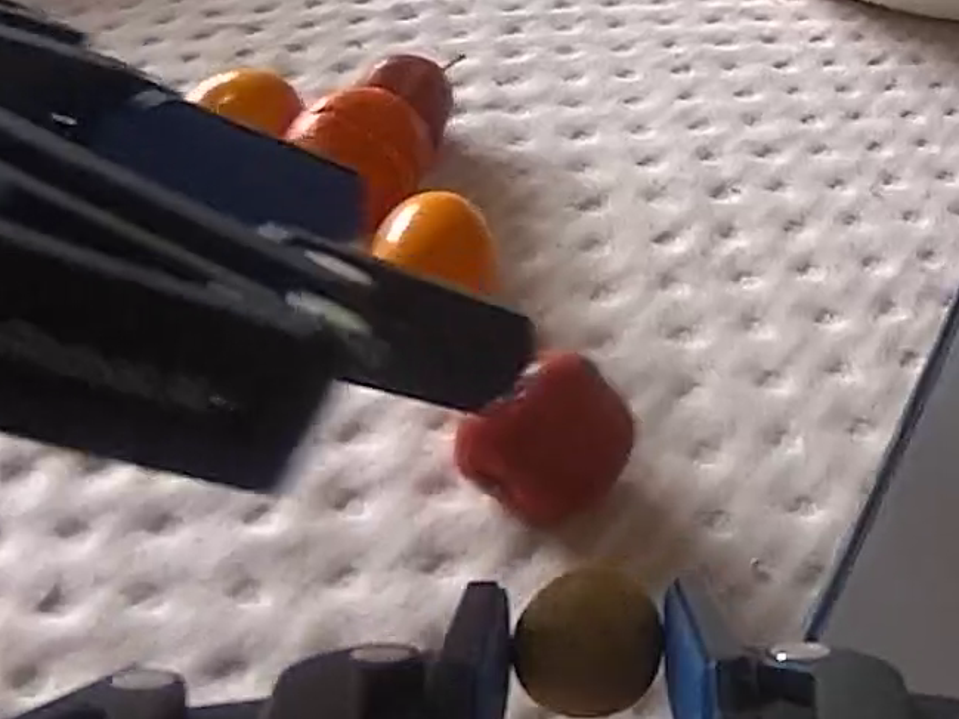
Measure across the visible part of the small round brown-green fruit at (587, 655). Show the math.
Real size ≈ 1.9 cm
Endpoints: (587, 565), (587, 716)
Apparent size = 716 - 565 = 151 px
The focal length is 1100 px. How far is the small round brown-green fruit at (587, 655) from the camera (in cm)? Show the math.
Depth = focal length · real size / apparent size = 1100 · 1.9 / 151 = 13.8 cm
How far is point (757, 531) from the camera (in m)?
0.22
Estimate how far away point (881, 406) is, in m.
0.26
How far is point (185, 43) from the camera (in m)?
0.38
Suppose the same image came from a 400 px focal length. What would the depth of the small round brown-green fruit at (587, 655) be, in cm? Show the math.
Depth = focal length · real size / apparent size = 400 · 1.9 / 151 = 5.0 cm
